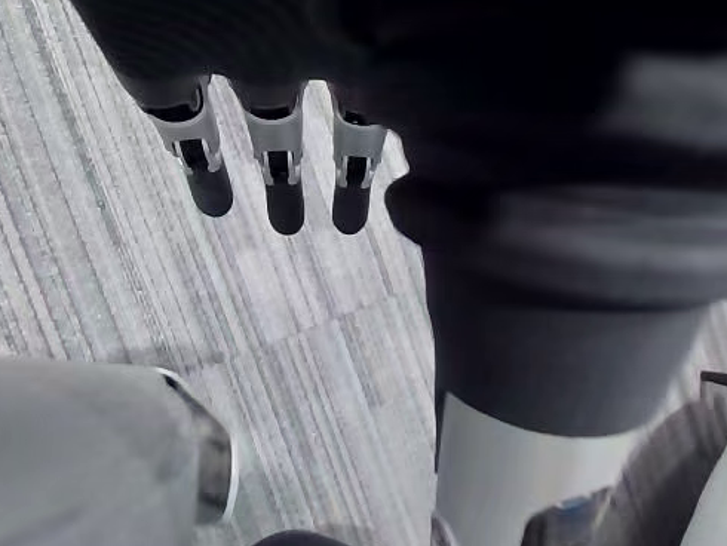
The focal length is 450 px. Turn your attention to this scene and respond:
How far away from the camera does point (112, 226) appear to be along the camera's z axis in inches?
16.58

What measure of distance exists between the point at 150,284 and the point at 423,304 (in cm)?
32.5

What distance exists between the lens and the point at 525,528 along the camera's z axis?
0.080 m

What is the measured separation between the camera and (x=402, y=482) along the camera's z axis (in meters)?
0.517

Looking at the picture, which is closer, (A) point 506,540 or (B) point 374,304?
(A) point 506,540

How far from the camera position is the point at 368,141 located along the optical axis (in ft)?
0.441

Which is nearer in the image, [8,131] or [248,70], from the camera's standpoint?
[248,70]

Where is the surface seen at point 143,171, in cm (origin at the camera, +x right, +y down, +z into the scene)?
(-21.7, -9.9, 44.6)

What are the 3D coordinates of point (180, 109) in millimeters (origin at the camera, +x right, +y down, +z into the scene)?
(-46, -41, 115)

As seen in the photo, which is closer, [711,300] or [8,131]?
[711,300]

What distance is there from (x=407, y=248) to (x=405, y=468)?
0.901 ft

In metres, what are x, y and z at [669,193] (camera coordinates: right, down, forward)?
(0.034, -0.009, 0.049)

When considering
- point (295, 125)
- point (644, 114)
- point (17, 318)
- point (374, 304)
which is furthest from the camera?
point (374, 304)

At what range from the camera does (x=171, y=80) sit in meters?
0.081

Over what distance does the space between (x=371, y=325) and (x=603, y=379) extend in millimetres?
481

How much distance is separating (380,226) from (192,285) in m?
0.243

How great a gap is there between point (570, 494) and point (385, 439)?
0.471 meters

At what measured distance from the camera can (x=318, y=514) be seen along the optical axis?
0.461 m

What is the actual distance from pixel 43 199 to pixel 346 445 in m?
0.379

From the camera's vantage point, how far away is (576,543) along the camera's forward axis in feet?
0.272

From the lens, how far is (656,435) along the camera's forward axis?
0.792 m

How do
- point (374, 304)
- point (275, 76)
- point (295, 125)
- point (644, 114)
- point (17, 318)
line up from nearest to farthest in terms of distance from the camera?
point (644, 114)
point (275, 76)
point (295, 125)
point (17, 318)
point (374, 304)

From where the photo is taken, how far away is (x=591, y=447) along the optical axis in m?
0.068
